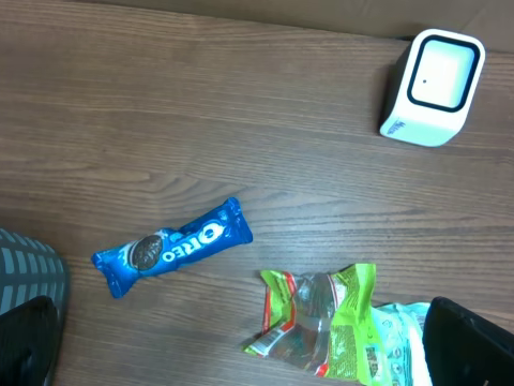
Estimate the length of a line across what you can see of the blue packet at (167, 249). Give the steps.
Real size: about 18.2 cm
Opposite edges: (105, 276), (243, 218)
Size in pixels = sqrt((243 - 105)^2 + (276 - 218)^2) = 150 px
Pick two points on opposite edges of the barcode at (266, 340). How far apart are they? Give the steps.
Real size: about 3.6 cm
Opposite edges: (257, 352), (277, 328)
Size in pixels = sqrt((277 - 257)^2 + (352 - 328)^2) = 31 px
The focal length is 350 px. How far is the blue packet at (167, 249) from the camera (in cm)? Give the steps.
Depth = focal length * real size / size in pixels = 350 * 18.2 / 150 = 42.5 cm
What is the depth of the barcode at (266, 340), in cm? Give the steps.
Depth = focal length * real size / size in pixels = 350 * 3.6 / 31 = 40.6 cm
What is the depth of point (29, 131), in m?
0.49
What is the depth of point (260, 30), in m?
0.52
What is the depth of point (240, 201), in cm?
46.9
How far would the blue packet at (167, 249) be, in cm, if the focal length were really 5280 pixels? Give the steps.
Depth = focal length * real size / size in pixels = 5280 * 18.2 / 150 = 640.6 cm
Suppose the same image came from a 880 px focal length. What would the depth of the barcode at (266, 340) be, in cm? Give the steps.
Depth = focal length * real size / size in pixels = 880 * 3.6 / 31 = 102.2 cm
